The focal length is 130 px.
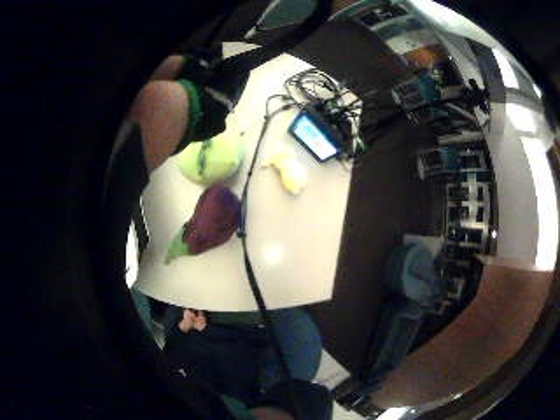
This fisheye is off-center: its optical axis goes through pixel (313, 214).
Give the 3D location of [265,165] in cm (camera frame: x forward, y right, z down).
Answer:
(29.0, -11.3, -11.6)

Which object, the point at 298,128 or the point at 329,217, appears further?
the point at 329,217

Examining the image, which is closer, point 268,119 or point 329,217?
point 268,119

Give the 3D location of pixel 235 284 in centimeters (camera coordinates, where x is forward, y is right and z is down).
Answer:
(26.9, -19.1, 17.1)

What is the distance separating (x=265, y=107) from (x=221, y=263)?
40.2 centimetres

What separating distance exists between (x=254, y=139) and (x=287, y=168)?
0.363 feet

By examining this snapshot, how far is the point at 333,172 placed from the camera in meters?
0.393

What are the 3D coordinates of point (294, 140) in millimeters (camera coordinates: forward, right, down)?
(324, -49, -198)

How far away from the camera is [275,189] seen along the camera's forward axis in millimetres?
310

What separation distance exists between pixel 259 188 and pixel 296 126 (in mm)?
174

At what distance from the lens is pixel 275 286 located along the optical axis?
12.41 inches

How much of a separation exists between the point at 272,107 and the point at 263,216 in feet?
0.952

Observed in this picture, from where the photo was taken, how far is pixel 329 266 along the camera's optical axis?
0.394m

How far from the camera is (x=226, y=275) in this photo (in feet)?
0.849

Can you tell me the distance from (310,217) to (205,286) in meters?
0.327

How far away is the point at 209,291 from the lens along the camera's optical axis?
0.235 m

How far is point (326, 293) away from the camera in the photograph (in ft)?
1.270

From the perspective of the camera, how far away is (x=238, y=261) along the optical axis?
0.274 meters

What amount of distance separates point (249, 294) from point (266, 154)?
0.356 meters

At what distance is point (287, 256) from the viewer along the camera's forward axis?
332 millimetres
